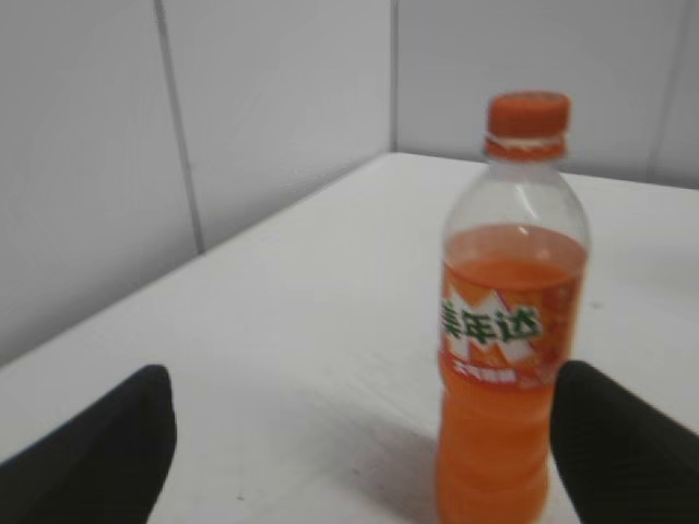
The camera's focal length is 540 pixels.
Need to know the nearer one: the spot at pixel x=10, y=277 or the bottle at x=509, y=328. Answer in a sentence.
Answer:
Between the spot at pixel x=10, y=277 and the bottle at x=509, y=328, the lens is nearest to the bottle at x=509, y=328.
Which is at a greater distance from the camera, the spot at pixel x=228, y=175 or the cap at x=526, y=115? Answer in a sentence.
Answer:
Between the spot at pixel x=228, y=175 and the cap at x=526, y=115, the object deeper in the scene is the spot at pixel x=228, y=175.
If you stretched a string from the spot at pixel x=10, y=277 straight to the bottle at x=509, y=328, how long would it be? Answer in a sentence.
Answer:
The direct distance between the spot at pixel x=10, y=277 and the bottle at x=509, y=328 works out to 432 millimeters.
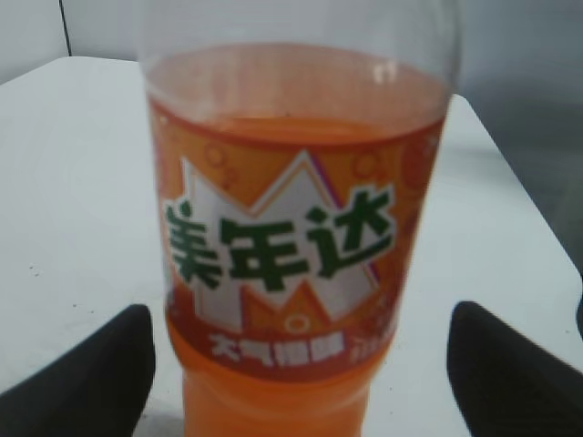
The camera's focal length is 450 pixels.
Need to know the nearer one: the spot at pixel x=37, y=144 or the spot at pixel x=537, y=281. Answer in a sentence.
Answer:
Between the spot at pixel x=37, y=144 and the spot at pixel x=537, y=281, the lens is nearest to the spot at pixel x=537, y=281.
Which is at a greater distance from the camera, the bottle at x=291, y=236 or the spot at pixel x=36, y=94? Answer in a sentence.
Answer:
Between the bottle at x=291, y=236 and the spot at pixel x=36, y=94, the object deeper in the scene is the spot at pixel x=36, y=94.
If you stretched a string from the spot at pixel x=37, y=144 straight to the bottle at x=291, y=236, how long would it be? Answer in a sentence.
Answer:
The direct distance between the spot at pixel x=37, y=144 and the bottle at x=291, y=236 works out to 400 millimeters.
